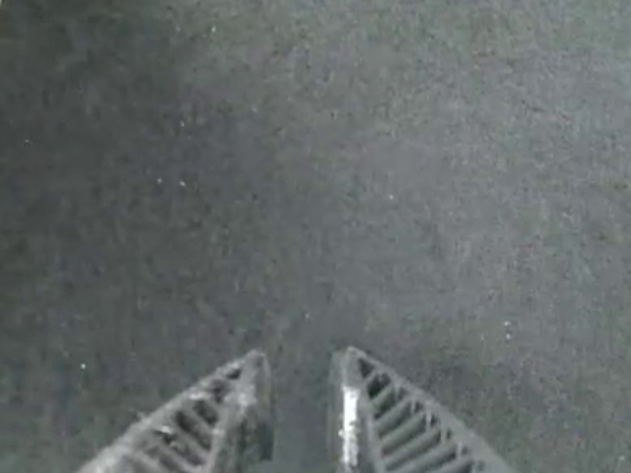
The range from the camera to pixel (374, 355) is 17 cm.
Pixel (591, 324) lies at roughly 18 cm from the camera.
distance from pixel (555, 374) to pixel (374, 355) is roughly 4 cm
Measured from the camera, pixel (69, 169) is 17 cm away.
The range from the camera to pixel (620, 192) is 19 cm.
